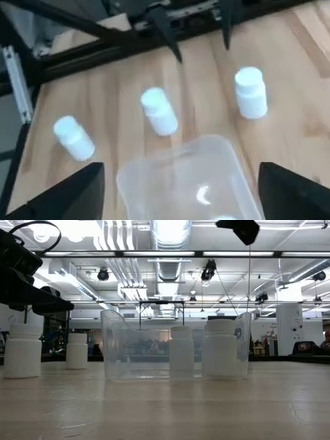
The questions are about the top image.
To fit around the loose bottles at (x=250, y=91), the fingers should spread 4.0 centimeters.
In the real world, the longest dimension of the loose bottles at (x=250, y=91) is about 7.7 centimeters.
